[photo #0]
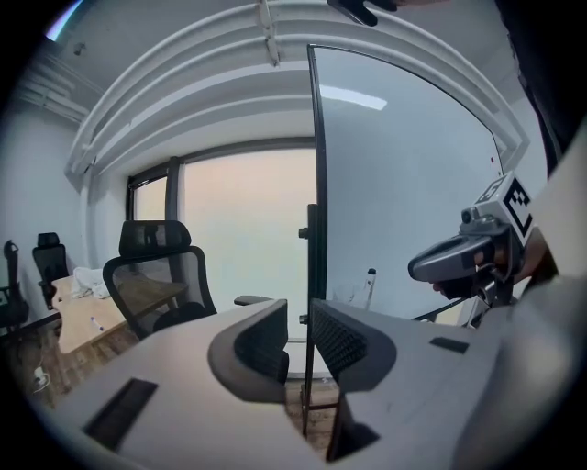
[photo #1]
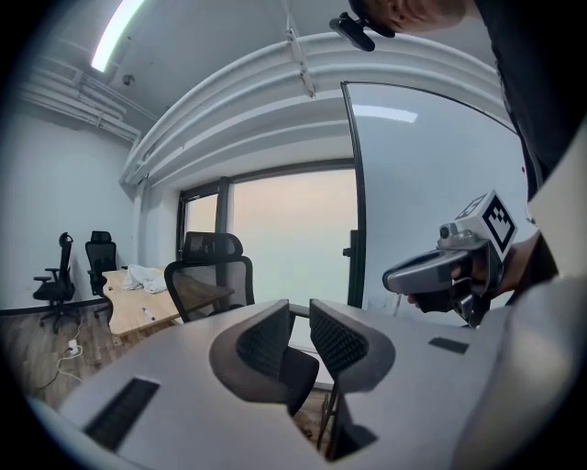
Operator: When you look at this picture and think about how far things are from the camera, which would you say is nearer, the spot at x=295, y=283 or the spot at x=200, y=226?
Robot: spot at x=295, y=283
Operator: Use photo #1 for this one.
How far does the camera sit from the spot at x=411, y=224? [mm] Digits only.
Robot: 304
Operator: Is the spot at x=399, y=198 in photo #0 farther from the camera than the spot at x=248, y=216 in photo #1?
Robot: no
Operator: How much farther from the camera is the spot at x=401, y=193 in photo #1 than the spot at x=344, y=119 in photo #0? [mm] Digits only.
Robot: 54
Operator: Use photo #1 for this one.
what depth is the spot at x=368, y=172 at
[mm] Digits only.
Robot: 335
